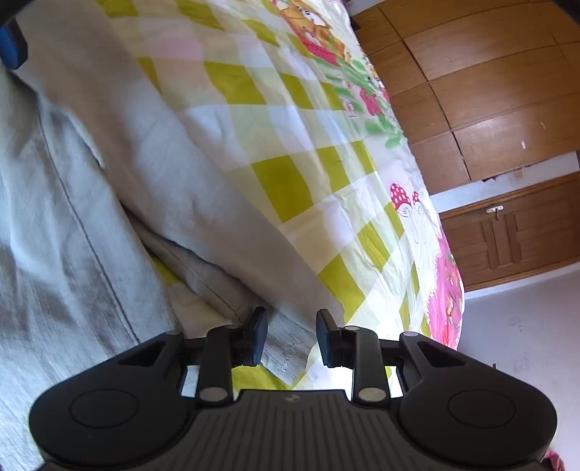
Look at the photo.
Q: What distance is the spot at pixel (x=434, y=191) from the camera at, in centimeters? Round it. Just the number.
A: 189
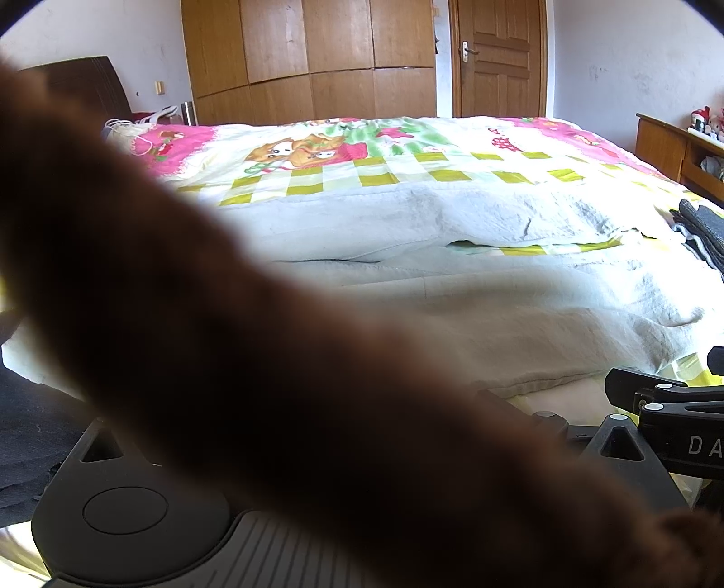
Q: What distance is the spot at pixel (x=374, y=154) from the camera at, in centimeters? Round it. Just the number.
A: 61
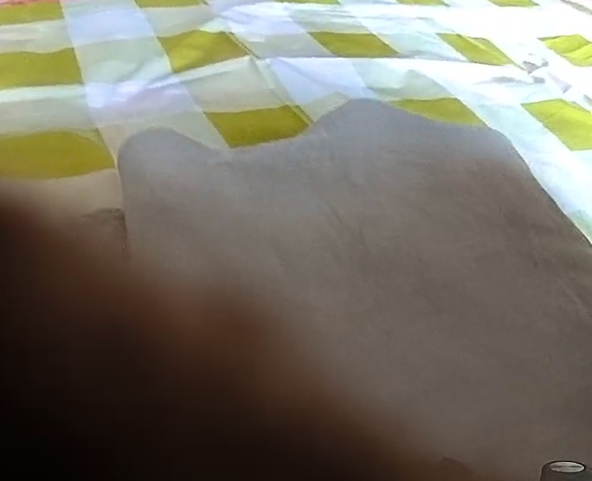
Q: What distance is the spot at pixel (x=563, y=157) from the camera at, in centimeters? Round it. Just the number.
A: 37
